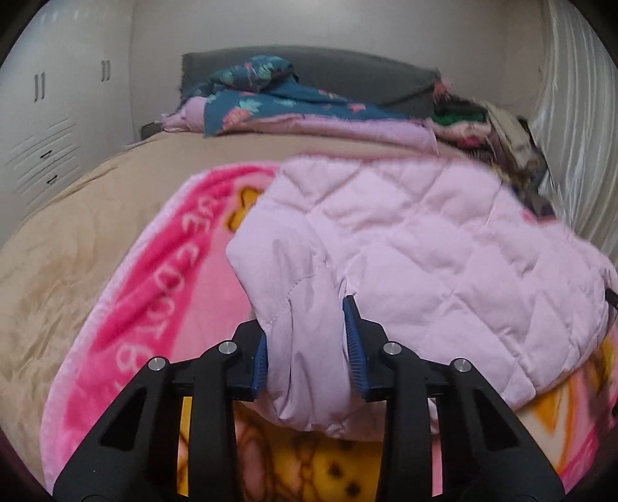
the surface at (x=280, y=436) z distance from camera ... 14.2 centimetres.
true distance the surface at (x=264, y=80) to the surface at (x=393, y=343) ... 137.0 centimetres.
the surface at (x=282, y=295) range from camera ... 10.8 centimetres.
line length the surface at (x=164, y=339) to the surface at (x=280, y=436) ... 14.1 centimetres.
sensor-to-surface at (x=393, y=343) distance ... 7.8 centimetres.
